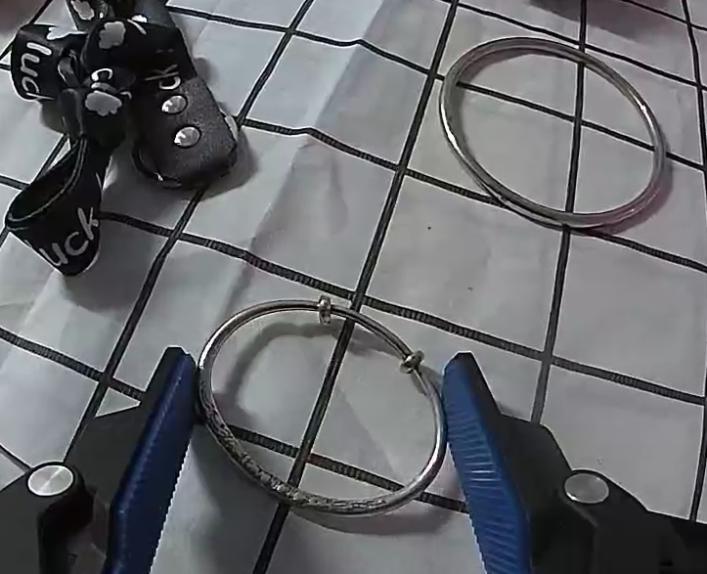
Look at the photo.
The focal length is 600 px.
### Tell me if point [403, 138] is beyond 0.3 m from the camera.
No

### Is a black ribbon bow in the frame?
Yes

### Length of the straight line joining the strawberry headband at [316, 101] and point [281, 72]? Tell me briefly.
I don't see any strawberry headband in this image.

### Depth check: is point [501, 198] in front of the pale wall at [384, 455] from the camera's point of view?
There isn't a pale wall in this view.

### If I'm looking through this camera, how far away is point [146, 507]? Tell me briefly.
0.081 m, roughly.

